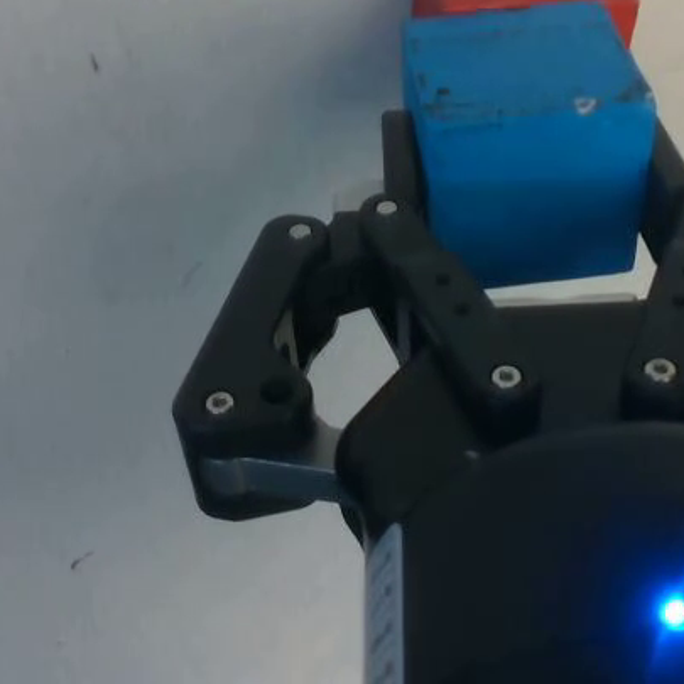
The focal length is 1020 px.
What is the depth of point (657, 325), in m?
0.14
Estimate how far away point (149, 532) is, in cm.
45.1
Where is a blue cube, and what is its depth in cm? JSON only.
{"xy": [527, 100], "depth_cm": 20.2}
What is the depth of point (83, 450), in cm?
41.1
